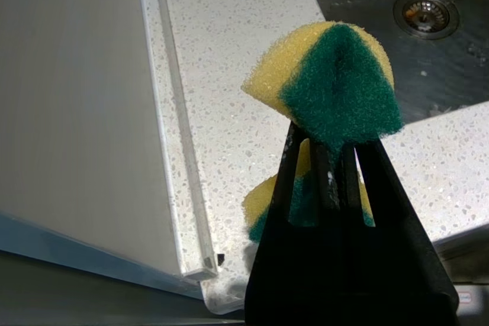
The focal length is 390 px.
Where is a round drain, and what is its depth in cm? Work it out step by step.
Pixel: (426, 16)
Edge pixels: (393, 14), (457, 14)
Apparent span = 457 - 393 = 64 px
Physical span ~ 11.7 cm
Depth = focal length * physical span / apparent span = 390 * 11.7 / 64 = 71.3 cm
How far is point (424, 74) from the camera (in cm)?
63.6
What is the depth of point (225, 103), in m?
0.353
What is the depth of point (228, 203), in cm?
30.7
